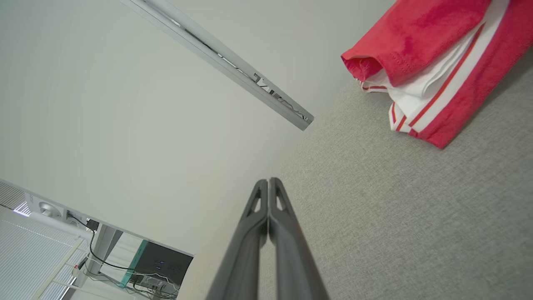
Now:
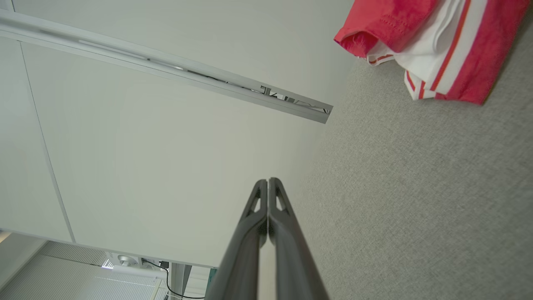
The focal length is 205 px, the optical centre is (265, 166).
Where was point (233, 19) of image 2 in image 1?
out of view
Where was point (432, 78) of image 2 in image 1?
[413, 116]
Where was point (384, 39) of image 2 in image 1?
[388, 71]
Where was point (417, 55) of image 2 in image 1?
[408, 94]
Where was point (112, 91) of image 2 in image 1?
[92, 20]
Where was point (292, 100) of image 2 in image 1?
[278, 97]
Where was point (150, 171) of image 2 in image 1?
[109, 120]
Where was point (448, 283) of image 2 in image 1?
[379, 281]
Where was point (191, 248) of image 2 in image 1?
[129, 214]
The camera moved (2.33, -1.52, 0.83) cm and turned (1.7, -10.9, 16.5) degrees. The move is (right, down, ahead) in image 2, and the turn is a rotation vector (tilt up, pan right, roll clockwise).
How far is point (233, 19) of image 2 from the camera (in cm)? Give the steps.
Match in image 1: out of view, so can't triangulate
Depth by eye ≈ 57.6 cm
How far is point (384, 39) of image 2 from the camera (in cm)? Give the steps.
Match in image 1: (388, 71)
Lens distortion: small
With the camera's turn undone = (388, 71) rotated by (-1.7, 10.9, -16.5) degrees = (408, 26)
Parallax in x = 408 - 384 = 24 px
Pixels from centre = 408 - 265 = 143 px
Depth = (focal length × move right - pixels from centre × move ahead) / parallax = (205 × 2.33 - 143 × 0.83) / 24 = (477.65 - 118.69) / 24 = 358.96 / 24 = 15.0 cm
